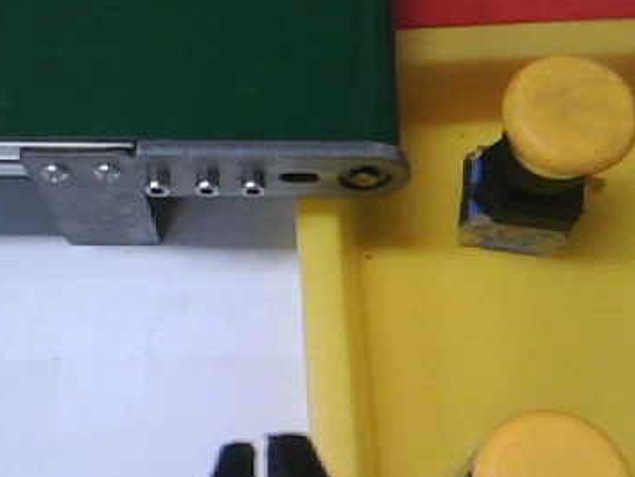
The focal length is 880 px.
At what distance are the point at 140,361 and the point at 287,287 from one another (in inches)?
2.29

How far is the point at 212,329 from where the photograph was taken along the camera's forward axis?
308mm

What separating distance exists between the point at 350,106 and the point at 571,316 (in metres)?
0.114

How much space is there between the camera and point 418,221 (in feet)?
1.064

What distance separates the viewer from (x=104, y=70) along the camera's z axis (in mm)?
263

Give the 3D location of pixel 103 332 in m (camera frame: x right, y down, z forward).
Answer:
(-0.075, 0.033, 0.305)

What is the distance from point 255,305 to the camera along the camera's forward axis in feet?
1.025

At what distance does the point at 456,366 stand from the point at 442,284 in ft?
0.099

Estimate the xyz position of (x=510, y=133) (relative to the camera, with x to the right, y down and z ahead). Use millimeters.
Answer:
(55, -30, 257)

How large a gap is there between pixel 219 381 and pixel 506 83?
0.148 meters

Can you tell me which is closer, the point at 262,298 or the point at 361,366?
the point at 361,366

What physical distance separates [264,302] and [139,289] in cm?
4.5

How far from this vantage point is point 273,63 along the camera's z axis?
266 millimetres

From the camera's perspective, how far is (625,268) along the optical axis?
0.321m

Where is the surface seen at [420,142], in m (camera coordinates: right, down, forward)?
(0.039, -0.036, 0.337)

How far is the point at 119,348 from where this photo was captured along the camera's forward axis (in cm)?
30.3

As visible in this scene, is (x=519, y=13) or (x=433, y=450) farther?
(x=519, y=13)

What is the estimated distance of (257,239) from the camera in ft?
1.058

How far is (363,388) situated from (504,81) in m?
0.124

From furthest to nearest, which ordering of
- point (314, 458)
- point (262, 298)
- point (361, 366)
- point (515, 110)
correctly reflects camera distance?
point (262, 298), point (361, 366), point (515, 110), point (314, 458)

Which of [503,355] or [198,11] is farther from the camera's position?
[503,355]

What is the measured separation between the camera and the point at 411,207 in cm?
32.6

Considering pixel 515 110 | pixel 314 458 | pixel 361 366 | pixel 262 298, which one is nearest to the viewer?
pixel 314 458
